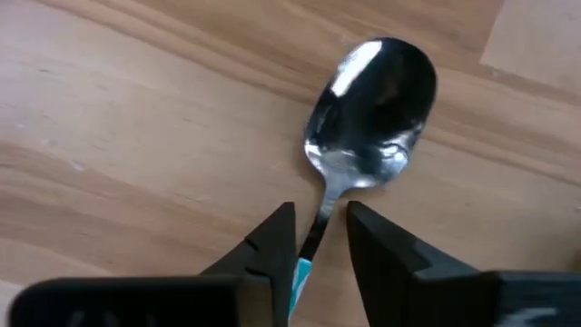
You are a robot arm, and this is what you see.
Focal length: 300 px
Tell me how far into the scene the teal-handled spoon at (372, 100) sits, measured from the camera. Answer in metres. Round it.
0.09 metres.
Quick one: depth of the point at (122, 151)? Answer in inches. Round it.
4 inches.
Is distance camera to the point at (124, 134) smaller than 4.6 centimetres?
No.
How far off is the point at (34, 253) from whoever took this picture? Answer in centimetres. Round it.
12 centimetres.
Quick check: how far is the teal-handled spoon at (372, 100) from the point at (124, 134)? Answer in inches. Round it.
4 inches.
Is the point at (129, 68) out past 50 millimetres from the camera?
Yes.
